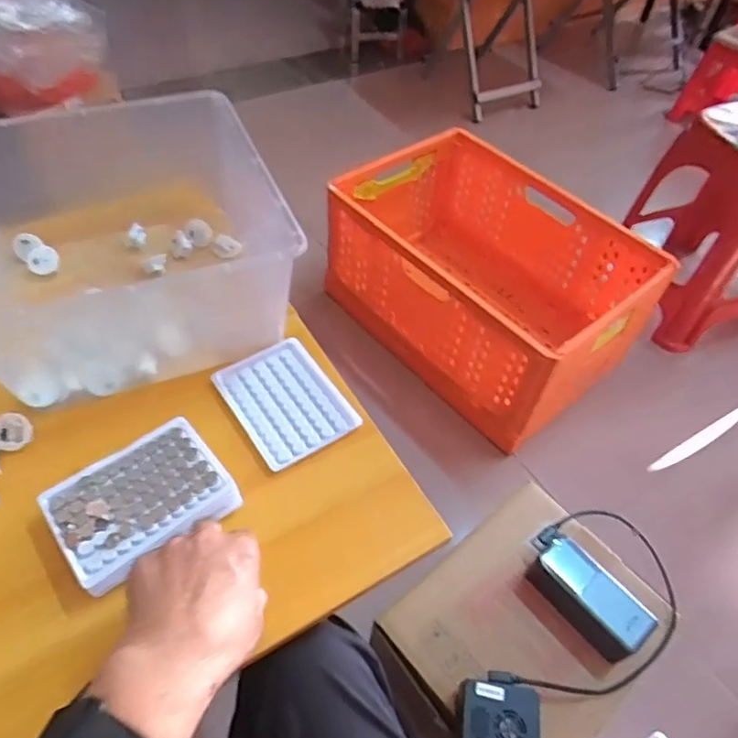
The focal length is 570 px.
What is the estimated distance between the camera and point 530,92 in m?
1.679

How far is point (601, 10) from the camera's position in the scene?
68.08 inches

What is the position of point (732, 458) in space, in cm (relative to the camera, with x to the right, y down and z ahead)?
(67.5, 16.6, 104.5)

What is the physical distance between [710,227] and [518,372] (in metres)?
0.594

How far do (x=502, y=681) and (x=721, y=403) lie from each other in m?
0.865

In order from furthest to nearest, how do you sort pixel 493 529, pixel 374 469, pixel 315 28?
pixel 315 28 → pixel 493 529 → pixel 374 469

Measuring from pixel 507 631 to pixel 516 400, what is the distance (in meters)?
0.460

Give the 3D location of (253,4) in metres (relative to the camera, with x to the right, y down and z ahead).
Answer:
(-0.430, -1.358, 2.161)

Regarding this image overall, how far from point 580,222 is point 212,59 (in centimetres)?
187.9

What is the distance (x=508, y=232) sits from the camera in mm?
1233

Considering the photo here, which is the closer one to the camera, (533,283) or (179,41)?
(533,283)

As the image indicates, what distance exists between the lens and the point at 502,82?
174.2 cm

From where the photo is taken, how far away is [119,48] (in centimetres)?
236.4

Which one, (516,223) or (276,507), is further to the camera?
(516,223)

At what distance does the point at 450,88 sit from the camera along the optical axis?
164.7cm

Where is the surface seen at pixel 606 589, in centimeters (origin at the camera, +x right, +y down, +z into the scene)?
(25.3, 23.5, 60.0)

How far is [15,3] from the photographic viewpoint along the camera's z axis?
3.407 ft

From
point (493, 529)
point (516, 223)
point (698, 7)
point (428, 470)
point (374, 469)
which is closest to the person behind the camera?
point (374, 469)

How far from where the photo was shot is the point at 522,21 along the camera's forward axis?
1.611 meters

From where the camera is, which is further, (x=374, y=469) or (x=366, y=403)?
(x=366, y=403)

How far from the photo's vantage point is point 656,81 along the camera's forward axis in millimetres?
1698

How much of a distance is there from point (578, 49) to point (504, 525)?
1779 millimetres

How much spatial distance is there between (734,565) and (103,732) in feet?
3.499
